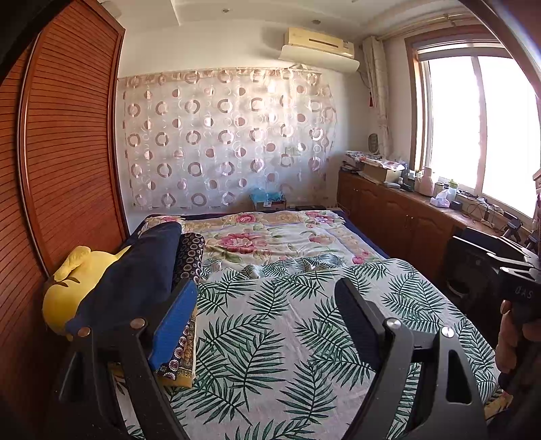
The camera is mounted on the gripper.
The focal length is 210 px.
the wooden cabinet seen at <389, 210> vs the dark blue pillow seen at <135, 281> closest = dark blue pillow
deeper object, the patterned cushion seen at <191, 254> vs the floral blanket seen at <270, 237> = floral blanket
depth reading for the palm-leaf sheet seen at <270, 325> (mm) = 330
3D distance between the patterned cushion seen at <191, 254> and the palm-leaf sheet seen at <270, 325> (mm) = 188
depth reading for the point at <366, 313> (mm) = 78
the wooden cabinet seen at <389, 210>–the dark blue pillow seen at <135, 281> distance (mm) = 1746
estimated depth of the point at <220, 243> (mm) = 1121
